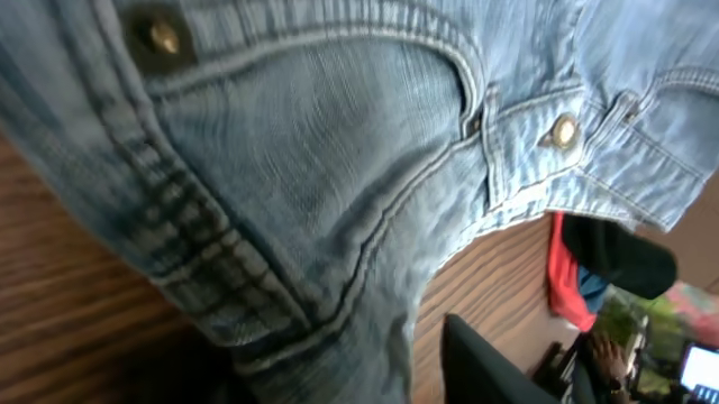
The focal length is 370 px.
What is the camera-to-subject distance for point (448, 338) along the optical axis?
0.287ft

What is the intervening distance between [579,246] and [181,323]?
0.302 meters

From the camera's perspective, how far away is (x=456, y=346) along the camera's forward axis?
8.1 cm

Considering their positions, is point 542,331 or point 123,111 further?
point 542,331

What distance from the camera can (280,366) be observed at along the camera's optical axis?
0.291 feet

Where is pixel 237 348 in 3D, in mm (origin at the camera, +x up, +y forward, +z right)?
(-30, 76, -26)

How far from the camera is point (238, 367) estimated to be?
0.073m

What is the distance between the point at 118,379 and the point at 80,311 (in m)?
0.018

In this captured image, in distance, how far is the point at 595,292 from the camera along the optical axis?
0.319 metres

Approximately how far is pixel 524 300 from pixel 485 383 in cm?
23.0

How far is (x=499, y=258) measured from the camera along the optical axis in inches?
8.53

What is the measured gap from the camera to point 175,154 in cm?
7.1

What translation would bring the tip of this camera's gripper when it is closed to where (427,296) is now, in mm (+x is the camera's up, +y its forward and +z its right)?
(-8, 66, 31)

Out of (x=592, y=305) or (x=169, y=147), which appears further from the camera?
(x=592, y=305)

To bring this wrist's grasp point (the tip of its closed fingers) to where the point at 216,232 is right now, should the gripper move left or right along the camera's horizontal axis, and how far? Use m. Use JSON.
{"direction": "left", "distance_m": 0.029}

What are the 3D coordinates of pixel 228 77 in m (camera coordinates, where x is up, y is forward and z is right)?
(0.027, 0.079, -0.029)

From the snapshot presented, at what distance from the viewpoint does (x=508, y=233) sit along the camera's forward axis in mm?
219

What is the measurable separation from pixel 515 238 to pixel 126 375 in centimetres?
21.2

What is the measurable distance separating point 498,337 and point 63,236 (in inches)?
9.60

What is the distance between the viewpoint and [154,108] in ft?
0.228

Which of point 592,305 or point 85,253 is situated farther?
point 592,305

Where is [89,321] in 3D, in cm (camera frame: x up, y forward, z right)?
(-2.3, 7.2, -5.4)

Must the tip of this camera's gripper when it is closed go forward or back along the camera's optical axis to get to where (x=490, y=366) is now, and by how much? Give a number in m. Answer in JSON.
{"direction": "back", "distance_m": 0.029}

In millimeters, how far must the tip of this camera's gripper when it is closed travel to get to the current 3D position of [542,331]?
295
